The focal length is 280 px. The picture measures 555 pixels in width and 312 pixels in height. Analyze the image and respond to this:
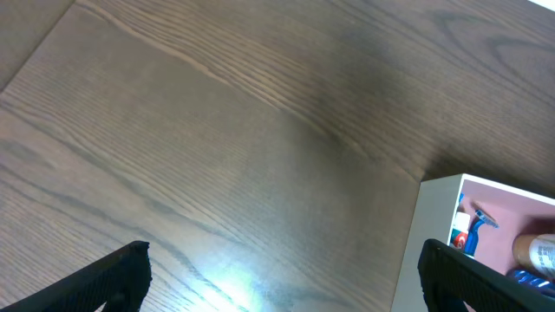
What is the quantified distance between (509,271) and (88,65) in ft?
2.13

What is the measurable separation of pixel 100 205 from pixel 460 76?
0.54m

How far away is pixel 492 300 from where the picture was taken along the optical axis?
0.200 feet

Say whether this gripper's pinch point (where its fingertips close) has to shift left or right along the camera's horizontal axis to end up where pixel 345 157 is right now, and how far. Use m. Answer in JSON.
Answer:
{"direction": "right", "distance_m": 0.092}

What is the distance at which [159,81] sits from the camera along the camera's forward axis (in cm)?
41.0

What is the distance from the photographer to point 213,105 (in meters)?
0.40

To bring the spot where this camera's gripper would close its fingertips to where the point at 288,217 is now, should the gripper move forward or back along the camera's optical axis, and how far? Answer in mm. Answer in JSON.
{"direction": "forward", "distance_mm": 279}

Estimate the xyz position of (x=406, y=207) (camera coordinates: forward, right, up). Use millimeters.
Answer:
(377, 170, -68)

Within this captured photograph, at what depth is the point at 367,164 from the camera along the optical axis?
0.39 metres

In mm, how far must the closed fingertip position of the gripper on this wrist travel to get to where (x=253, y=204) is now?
286

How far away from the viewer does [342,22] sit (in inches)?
16.86

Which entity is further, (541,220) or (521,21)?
(521,21)

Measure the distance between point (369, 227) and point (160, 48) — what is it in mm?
396

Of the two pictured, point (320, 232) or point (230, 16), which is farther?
point (230, 16)

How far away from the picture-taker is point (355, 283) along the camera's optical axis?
35.9 centimetres

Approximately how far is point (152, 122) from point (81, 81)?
0.13m

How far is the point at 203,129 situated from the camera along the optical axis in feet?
1.30

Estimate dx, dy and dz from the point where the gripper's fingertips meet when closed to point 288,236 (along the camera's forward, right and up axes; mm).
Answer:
(275, 13, -71)

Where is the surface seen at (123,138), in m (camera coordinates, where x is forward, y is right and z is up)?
(0.395, -0.220, 0.026)

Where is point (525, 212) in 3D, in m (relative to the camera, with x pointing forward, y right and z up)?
(0.361, 0.319, -0.073)

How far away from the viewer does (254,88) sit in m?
0.41

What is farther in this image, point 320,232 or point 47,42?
point 47,42

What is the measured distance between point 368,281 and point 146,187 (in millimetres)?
319

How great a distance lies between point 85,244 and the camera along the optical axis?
14.50 inches

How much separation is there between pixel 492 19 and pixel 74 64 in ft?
2.10
